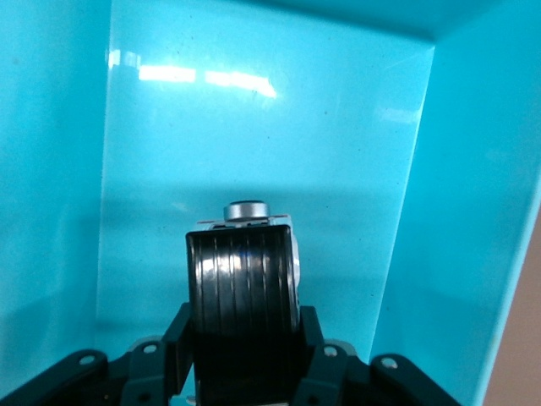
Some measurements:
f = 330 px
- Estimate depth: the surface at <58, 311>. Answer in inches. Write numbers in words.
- seven inches
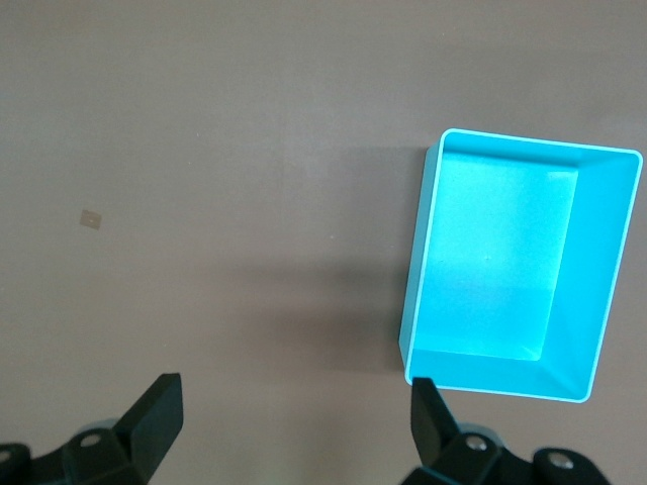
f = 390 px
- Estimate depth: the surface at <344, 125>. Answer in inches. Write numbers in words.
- twenty-one inches
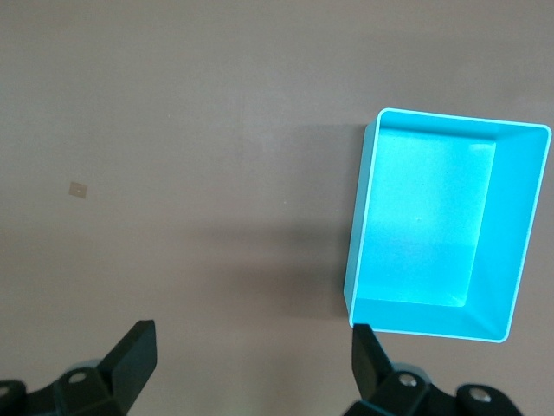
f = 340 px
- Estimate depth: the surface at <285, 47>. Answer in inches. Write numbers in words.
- twenty-one inches
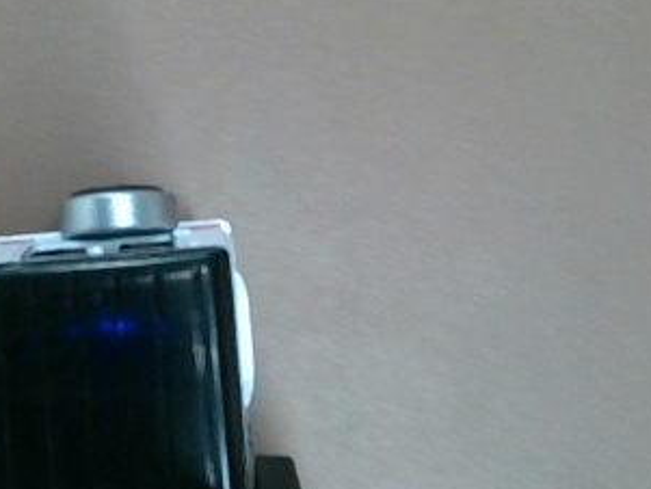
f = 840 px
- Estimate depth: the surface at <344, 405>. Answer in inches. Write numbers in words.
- seven inches
